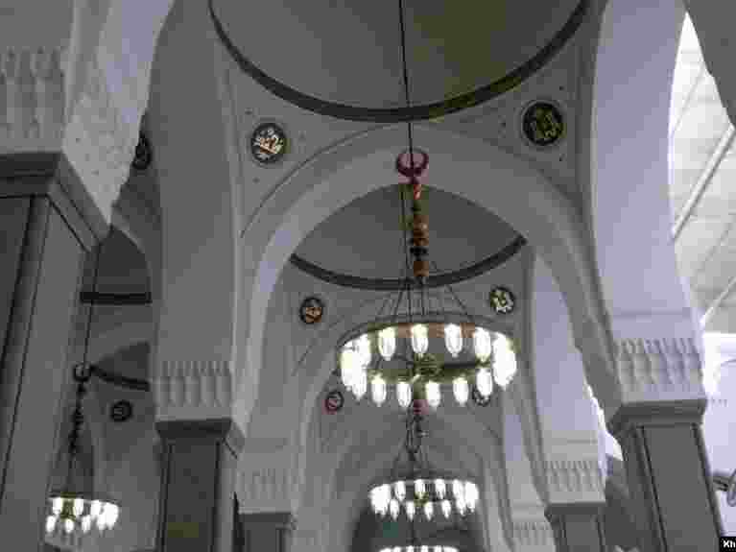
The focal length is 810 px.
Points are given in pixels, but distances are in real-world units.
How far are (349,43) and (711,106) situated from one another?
4.85 m

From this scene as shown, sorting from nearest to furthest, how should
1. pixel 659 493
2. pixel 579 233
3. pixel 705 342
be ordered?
pixel 659 493, pixel 579 233, pixel 705 342

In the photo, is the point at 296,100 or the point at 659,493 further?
the point at 296,100

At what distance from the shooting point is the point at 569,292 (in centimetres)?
740

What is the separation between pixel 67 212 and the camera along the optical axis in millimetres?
3483

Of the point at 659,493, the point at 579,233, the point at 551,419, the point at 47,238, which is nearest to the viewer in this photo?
the point at 47,238

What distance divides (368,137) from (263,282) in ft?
5.77

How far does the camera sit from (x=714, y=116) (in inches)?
392

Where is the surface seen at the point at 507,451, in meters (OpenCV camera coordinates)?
(2.24, 2.83, 13.20)

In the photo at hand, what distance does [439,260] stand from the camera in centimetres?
1065

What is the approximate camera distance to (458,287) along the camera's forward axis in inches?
421

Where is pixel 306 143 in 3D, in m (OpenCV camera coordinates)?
(-0.58, -1.25, 7.66)

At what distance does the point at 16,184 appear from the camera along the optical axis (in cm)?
332

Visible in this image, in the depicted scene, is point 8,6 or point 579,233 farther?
point 579,233

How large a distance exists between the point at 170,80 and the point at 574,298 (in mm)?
3952

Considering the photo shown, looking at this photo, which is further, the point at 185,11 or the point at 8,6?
the point at 185,11

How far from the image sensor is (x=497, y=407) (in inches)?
534

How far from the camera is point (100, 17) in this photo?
3620 millimetres

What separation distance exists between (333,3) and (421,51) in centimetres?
95

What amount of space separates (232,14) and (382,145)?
76.5 inches

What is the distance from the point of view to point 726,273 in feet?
43.0

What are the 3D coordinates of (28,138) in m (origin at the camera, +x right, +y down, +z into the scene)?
(-1.43, -0.58, 3.36)

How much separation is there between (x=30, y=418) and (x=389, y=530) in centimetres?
2040
